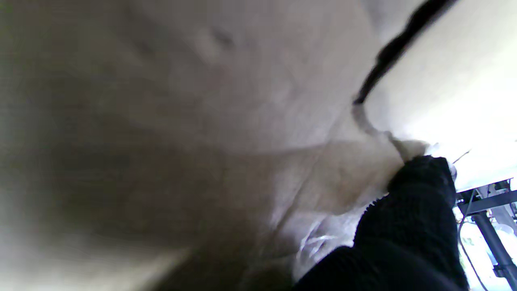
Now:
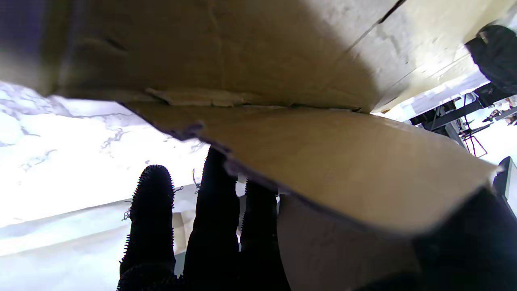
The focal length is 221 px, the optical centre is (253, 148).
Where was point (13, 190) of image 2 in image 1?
out of view
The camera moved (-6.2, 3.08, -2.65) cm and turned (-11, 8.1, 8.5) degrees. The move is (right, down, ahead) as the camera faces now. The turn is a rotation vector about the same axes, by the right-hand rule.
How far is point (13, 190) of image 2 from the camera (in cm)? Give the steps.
Match in image 1: out of view, so can't triangulate
Depth ≈ 17.3 cm
